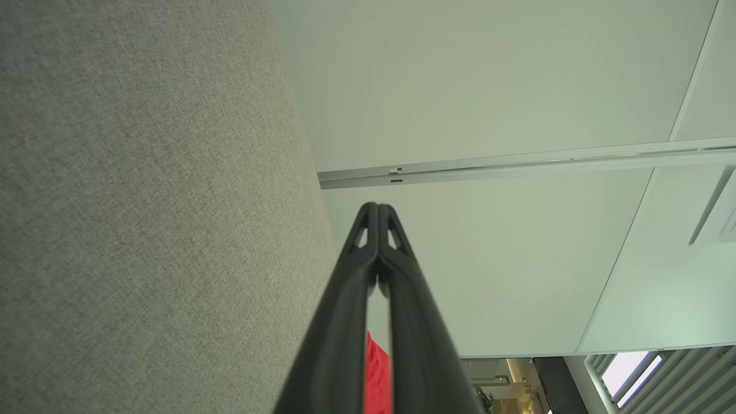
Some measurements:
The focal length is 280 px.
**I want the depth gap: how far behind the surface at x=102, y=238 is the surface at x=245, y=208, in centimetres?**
11.0 centimeters

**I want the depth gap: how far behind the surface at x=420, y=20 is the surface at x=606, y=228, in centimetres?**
26.2 centimeters

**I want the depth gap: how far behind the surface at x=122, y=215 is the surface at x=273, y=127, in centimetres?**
16.0 centimeters

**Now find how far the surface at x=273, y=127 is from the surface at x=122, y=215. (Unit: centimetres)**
18.2 centimeters

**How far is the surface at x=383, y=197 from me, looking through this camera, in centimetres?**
86.5 centimeters

